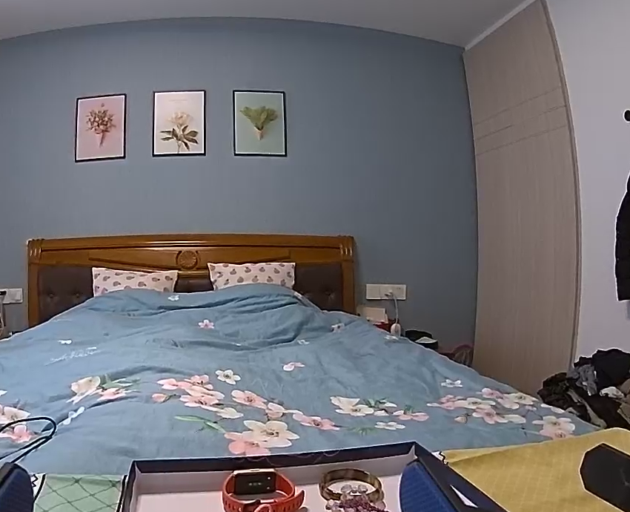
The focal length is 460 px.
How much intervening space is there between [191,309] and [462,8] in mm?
2317

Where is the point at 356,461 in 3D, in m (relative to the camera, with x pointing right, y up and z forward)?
(0.050, -0.208, 0.440)

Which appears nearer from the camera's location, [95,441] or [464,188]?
[95,441]

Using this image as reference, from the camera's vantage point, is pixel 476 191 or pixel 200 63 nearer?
pixel 200 63

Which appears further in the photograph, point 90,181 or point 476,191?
point 476,191

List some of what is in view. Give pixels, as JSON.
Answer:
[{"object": "gold-brown bangle", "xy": [350, 485]}, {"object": "orange watch", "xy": [260, 495]}, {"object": "blue floral bedspread", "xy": [212, 391]}]

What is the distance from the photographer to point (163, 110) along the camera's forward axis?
2435mm

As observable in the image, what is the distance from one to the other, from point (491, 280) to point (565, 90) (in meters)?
1.24

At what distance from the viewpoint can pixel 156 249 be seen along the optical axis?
2.33 metres

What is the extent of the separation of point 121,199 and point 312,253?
1.10m

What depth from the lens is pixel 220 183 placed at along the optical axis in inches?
98.39

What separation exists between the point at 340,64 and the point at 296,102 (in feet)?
1.31

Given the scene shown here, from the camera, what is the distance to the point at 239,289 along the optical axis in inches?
86.06

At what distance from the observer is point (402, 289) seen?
8.968ft

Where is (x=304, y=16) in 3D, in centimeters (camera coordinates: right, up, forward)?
(0.8, 150.8, 260.3)

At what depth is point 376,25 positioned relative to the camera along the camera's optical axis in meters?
2.71

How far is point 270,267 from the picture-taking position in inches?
90.97

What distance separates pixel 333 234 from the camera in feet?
8.66
